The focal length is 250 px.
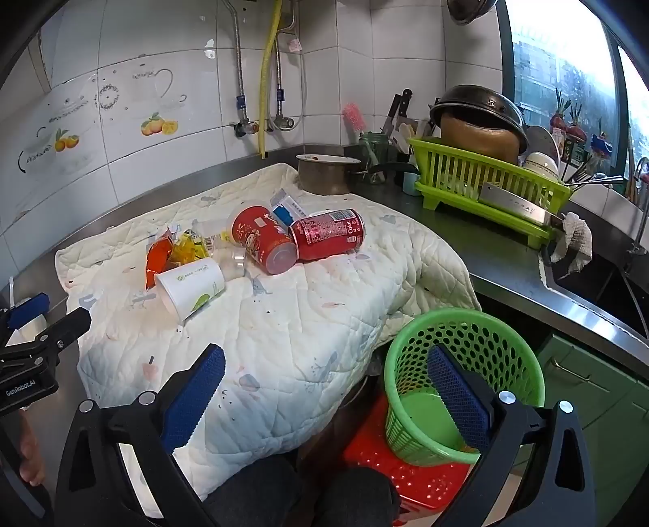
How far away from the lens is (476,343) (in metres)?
0.392

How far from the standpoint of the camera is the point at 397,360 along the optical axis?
1.067ft

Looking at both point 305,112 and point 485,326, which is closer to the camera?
point 485,326

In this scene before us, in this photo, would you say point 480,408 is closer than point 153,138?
Yes

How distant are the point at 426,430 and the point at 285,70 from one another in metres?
1.058

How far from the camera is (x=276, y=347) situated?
10.41 inches

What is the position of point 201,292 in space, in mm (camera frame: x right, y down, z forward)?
(-157, 22, 293)

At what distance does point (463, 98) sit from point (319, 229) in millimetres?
458

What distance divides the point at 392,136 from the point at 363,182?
0.193m

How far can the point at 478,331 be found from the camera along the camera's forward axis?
382mm

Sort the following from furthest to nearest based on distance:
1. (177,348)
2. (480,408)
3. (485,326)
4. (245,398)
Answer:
(485,326) > (177,348) > (245,398) > (480,408)

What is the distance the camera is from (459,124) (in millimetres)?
423

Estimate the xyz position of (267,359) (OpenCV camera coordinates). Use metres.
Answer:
(-0.060, 0.090, 0.251)

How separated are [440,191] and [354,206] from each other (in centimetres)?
22.1

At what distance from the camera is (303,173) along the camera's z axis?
65.2cm

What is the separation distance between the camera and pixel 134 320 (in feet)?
0.951

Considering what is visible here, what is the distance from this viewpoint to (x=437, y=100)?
0.622 m
